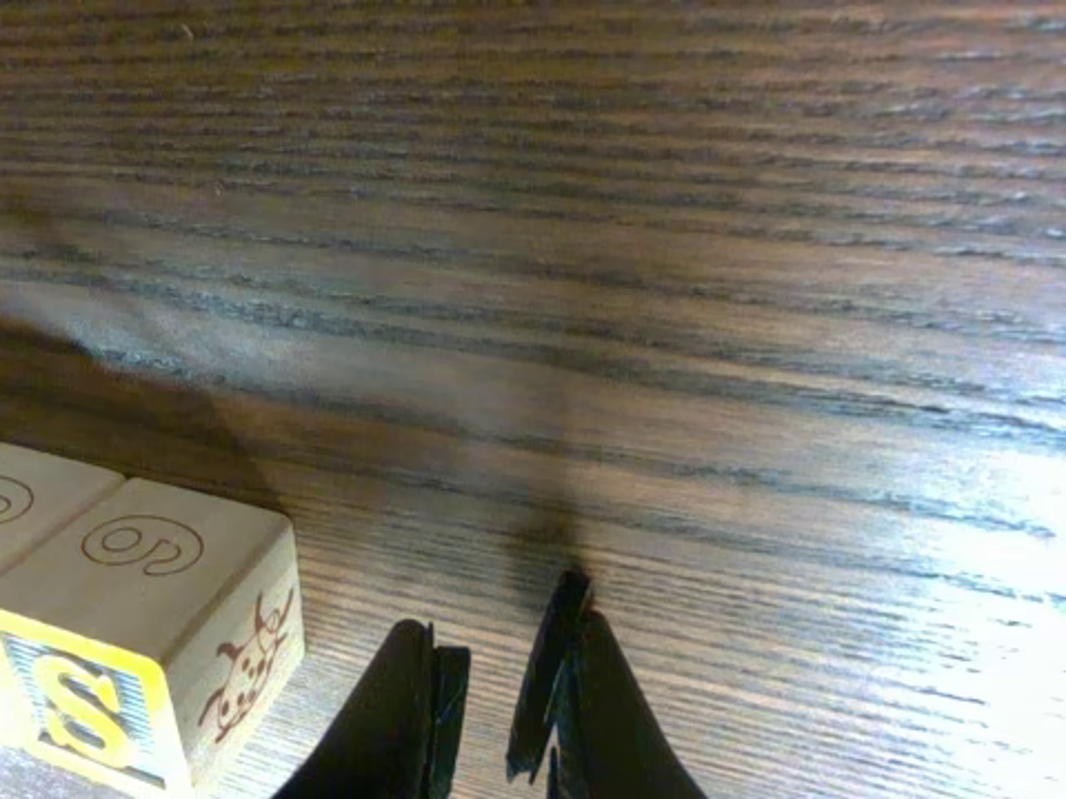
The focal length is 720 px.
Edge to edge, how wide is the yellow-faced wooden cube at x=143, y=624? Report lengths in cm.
4.6 centimetres
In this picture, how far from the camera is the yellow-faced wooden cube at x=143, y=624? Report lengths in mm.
90 millimetres
